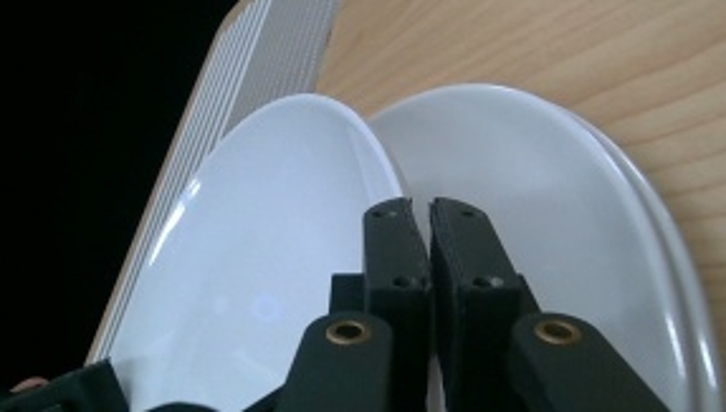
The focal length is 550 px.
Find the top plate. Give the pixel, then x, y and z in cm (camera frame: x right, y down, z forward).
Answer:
[256, 276], at (-4.1, 2.7, 21.2)

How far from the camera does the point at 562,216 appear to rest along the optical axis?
0.134m

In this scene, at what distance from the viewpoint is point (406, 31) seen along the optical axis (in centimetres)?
27.3

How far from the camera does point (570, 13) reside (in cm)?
18.3

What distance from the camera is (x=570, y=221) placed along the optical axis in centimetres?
13.1

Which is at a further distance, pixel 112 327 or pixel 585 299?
pixel 112 327

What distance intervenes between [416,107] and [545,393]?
5.39 inches

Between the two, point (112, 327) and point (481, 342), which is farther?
point (112, 327)

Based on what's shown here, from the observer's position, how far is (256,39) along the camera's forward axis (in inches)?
20.16

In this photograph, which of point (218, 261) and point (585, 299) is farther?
point (218, 261)

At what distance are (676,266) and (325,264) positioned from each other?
0.358 ft

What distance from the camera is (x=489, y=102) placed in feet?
0.516

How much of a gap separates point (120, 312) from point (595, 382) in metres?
0.524

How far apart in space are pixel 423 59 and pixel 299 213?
10.0cm

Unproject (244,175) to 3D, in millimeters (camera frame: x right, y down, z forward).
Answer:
(-45, -12, 211)

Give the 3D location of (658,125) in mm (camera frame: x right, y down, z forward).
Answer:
(75, -21, 138)

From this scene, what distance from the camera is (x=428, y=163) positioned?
18.4 centimetres

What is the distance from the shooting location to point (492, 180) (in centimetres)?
15.9
